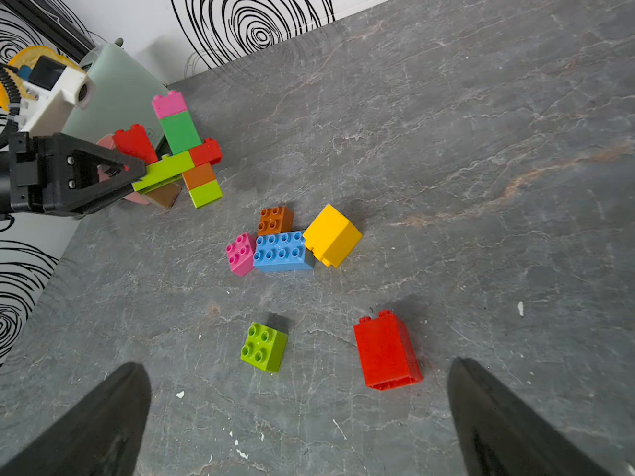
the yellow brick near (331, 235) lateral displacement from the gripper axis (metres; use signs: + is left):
-0.027
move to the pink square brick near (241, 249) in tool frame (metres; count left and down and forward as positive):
[0.064, 0.121, 0.227]
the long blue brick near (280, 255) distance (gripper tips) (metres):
0.227
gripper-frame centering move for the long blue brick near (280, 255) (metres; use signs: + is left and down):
[0.020, 0.108]
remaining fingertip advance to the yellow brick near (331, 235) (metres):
0.180
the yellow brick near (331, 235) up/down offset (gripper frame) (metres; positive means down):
0.073
